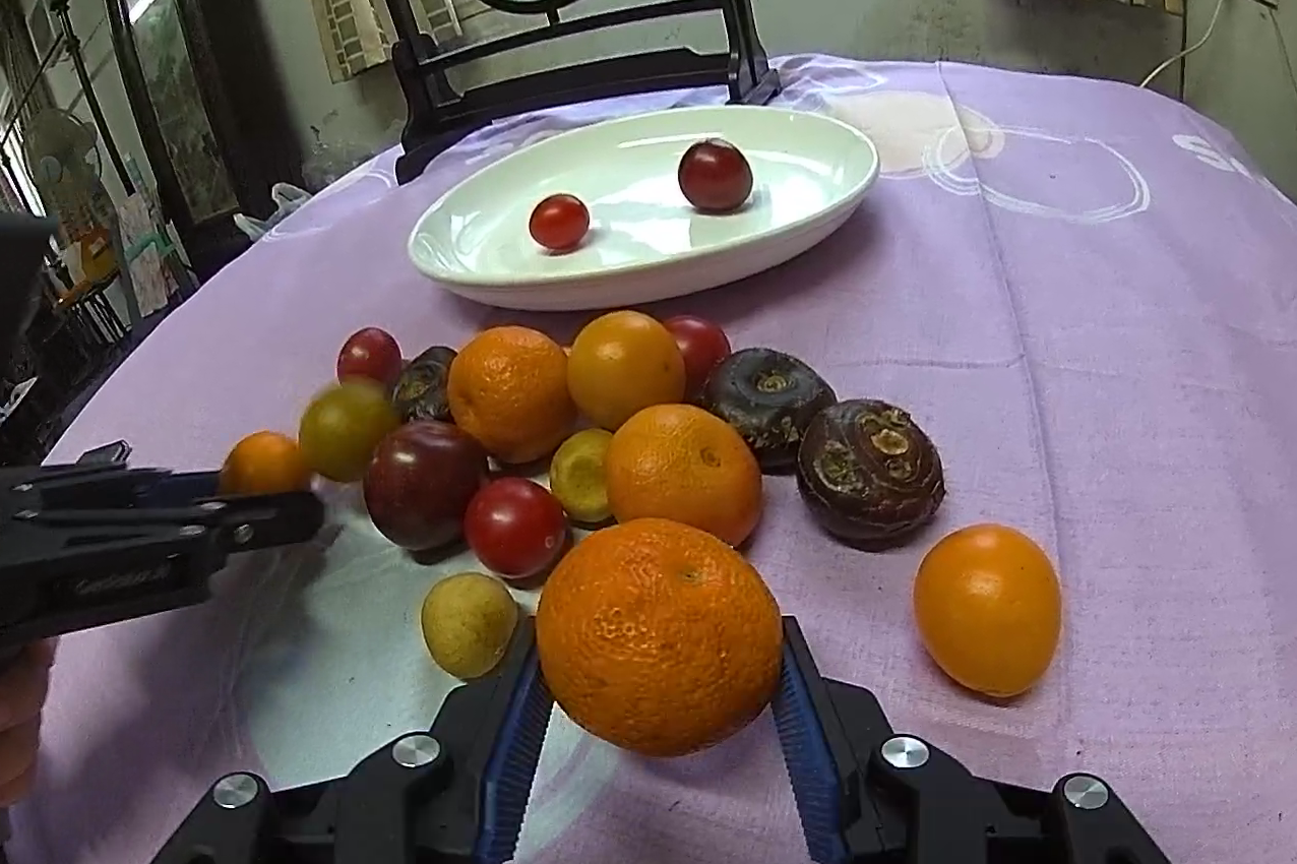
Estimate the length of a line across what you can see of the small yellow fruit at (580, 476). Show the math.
Real size ≈ 2.7 cm
Opposite edges: (579, 523), (581, 431)
Size in pixels = √((581 - 579)² + (523 - 431)²) = 92 px
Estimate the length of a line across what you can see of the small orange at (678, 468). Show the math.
Real size ≈ 4.1 cm
Opposite edges: (607, 453), (762, 486)
Size in pixels = √((762 - 607)² + (486 - 453)²) = 158 px
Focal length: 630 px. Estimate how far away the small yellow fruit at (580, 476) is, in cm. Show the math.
Depth = focal length · real size / size in pixels = 630 · 2.7 / 92 = 18.5 cm
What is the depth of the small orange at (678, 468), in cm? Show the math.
Depth = focal length · real size / size in pixels = 630 · 4.1 / 158 = 16.3 cm
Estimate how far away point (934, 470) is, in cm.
15.9
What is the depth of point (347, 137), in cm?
131.7
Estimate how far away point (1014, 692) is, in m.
0.12
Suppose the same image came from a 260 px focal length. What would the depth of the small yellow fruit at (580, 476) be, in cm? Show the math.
Depth = focal length · real size / size in pixels = 260 · 2.7 / 92 = 7.6 cm
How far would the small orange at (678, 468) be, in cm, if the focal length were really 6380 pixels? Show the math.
Depth = focal length · real size / size in pixels = 6380 · 4.1 / 158 = 165.6 cm
